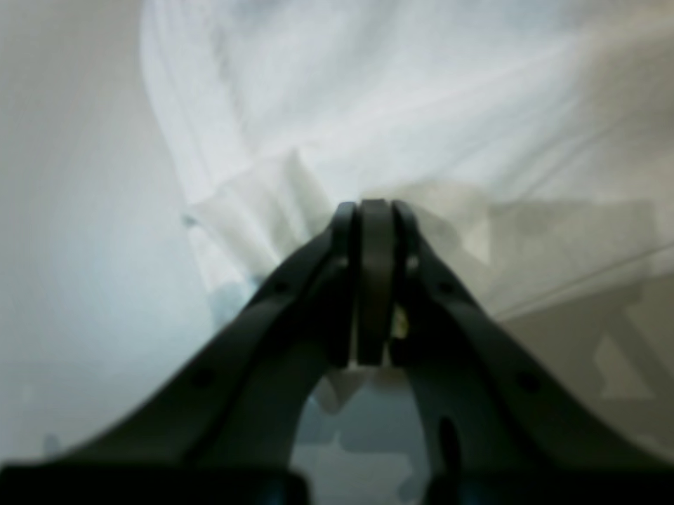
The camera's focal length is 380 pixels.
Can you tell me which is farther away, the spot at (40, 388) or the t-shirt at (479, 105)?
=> For the spot at (40, 388) versus the t-shirt at (479, 105), the deeper object is the spot at (40, 388).
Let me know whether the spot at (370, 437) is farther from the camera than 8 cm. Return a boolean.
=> true
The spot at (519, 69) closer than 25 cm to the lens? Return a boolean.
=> true
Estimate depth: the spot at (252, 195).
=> The estimated depth of the spot at (252, 195) from the camera is 13.0 cm.
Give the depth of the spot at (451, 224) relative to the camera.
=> Measured from the camera, the spot at (451, 224) is 12.5 cm away.
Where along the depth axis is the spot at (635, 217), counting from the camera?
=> The z-distance from the camera to the spot at (635, 217) is 11.4 cm.
